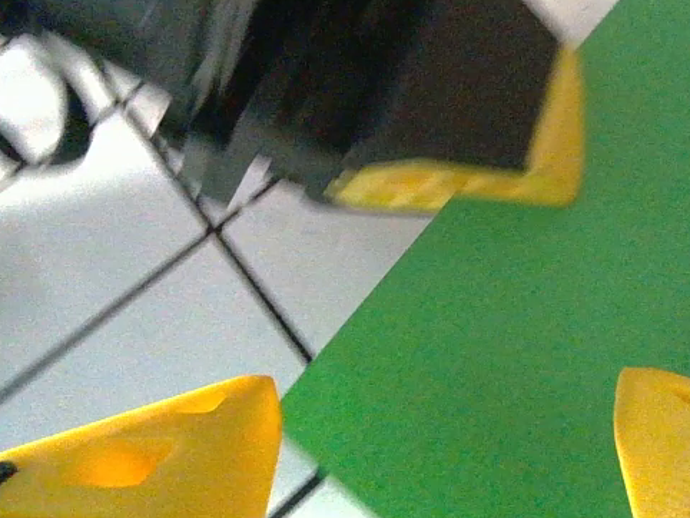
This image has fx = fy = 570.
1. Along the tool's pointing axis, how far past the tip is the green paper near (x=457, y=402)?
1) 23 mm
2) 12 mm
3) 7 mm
1
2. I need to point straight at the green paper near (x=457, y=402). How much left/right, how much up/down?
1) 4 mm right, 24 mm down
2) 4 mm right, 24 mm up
1
